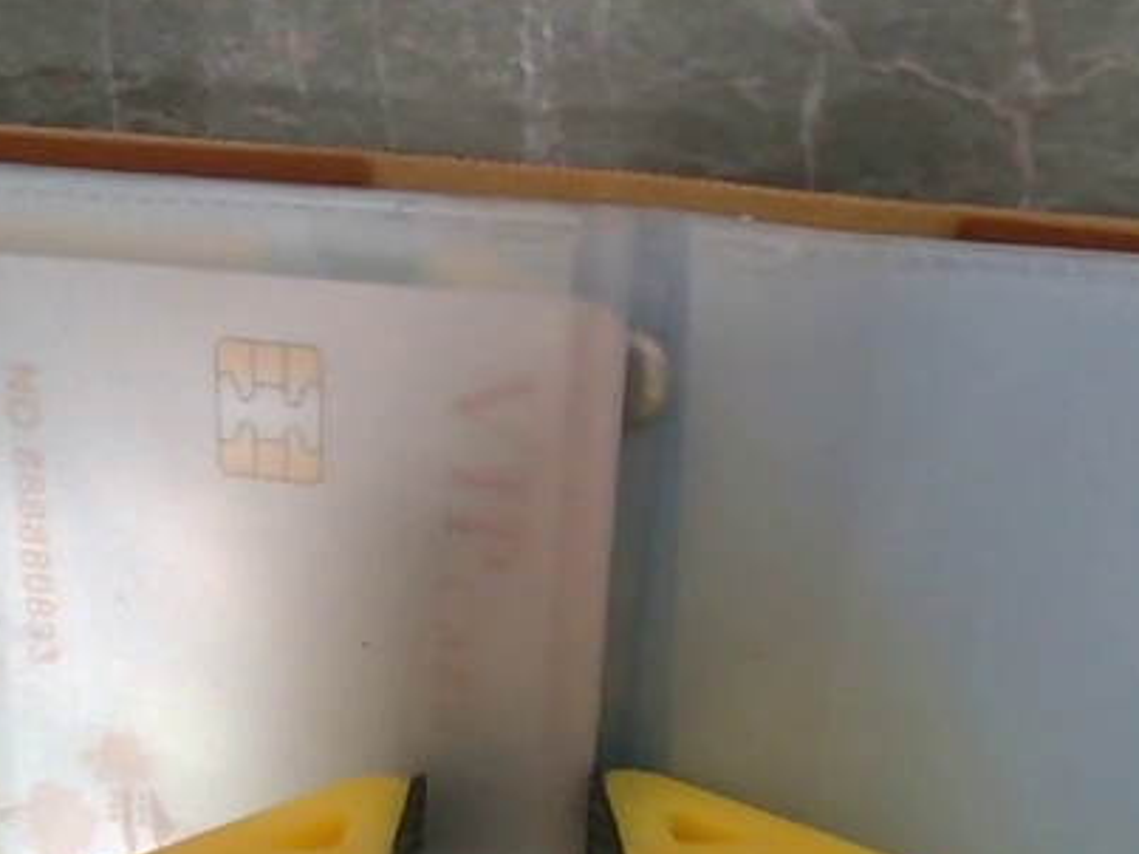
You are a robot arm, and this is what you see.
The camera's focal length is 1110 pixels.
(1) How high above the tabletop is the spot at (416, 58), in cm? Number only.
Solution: 0.0
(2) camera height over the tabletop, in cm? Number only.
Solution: 8.5
